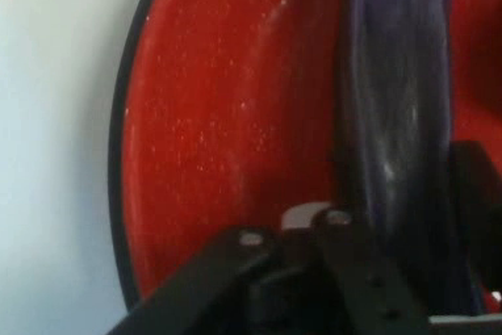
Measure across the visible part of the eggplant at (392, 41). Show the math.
Actual size ≈ 2.5 cm
Edges: (344, 45), (449, 38)
Apparent size = √((449 - 344)² + (45 - 38)²) = 105 px
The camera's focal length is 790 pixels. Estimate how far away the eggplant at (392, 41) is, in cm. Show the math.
Depth = focal length · actual size / apparent size = 790 · 2.5 / 105 = 18.8 cm
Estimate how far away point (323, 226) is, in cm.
13.0
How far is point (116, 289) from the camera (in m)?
0.223
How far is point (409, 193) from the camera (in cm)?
17.3
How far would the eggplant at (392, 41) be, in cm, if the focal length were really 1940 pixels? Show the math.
Depth = focal length · actual size / apparent size = 1940 · 2.5 / 105 = 46.2 cm
